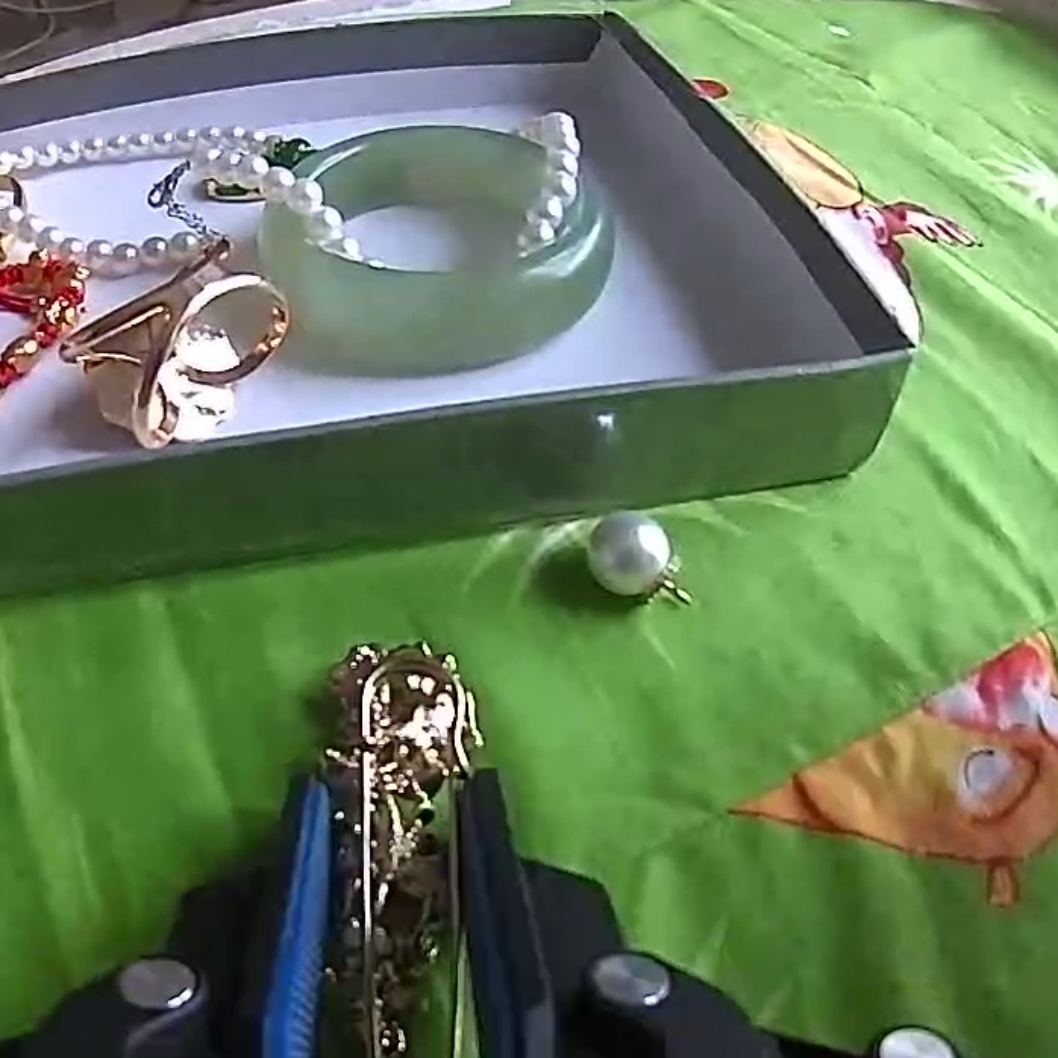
From the image, the width of the loose pearl is estimated at 0.015 meters.
The gold brooch at (399, 796) lies at a distance from the grey tray at (153, 503) of about 0.058 meters.
